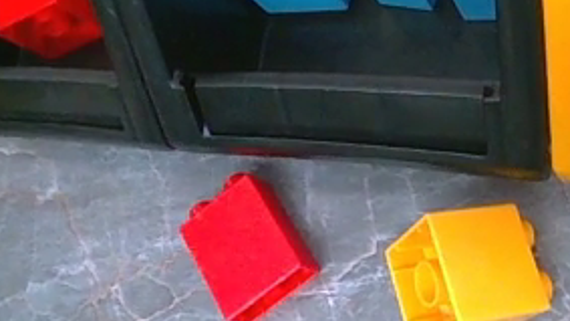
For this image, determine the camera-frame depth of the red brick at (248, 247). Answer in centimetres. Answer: 25.4 cm.
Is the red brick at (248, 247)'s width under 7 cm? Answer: Yes.
